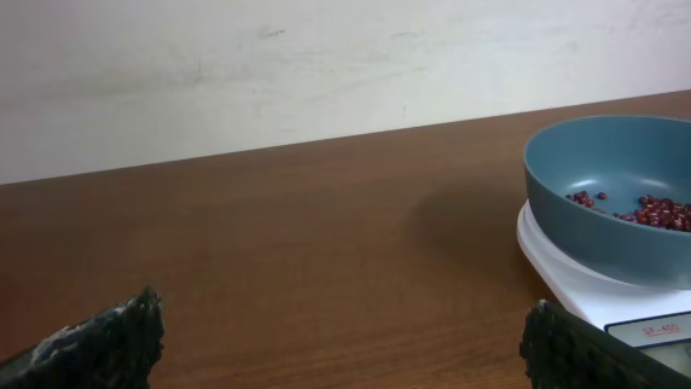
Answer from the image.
jaw tips to the scale seen at (675, 324) forward along the tool axis: 11.4 cm
gripper lateral delta to the bowl seen at (627, 156): right by 24.7 cm
the scale seen at (675, 324) left-right offset relative to the gripper: right by 21.1 cm
Wrist camera up/down from the tool axis toward the scale seen at (675, 324): down
the bowl seen at (627, 156) z distance from camera: 34.6 cm
